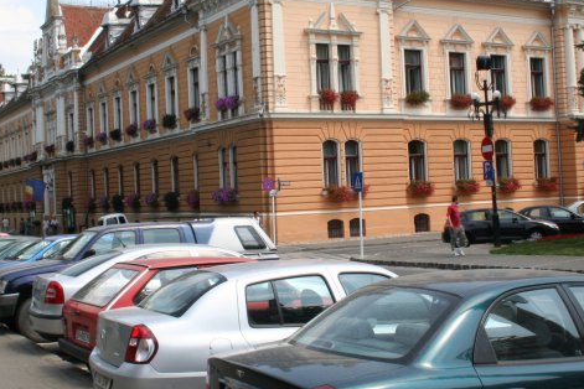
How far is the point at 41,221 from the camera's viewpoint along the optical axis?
6639cm

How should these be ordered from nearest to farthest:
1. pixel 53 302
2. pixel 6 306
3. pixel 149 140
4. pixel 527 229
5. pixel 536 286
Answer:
1. pixel 536 286
2. pixel 53 302
3. pixel 6 306
4. pixel 527 229
5. pixel 149 140

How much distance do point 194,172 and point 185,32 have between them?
23.5 feet

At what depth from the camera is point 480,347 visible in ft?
16.4

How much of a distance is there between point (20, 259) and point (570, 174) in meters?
33.8

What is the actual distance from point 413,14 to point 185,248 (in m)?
30.0

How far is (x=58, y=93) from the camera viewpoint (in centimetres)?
6157

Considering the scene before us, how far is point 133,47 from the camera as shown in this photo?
1963 inches

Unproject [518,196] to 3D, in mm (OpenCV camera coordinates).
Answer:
(11524, 89, 43474)

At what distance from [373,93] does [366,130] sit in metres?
1.85

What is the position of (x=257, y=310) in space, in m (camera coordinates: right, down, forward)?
(-0.31, 1.04, 7.79)

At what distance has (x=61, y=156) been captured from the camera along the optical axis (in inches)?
2398

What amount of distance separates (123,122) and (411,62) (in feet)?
64.7

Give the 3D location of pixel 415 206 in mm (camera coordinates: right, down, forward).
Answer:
(5798, 544, 40087)

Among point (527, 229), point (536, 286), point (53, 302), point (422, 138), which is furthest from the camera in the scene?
point (422, 138)

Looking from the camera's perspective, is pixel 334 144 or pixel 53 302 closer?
pixel 53 302

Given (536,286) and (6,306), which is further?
(6,306)

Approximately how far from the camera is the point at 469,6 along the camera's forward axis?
1669 inches

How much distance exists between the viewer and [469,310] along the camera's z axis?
16.6ft

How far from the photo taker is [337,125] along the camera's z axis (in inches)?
1492

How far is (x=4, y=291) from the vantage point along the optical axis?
1422 centimetres

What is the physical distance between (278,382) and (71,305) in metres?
5.91

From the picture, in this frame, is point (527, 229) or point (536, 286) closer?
point (536, 286)
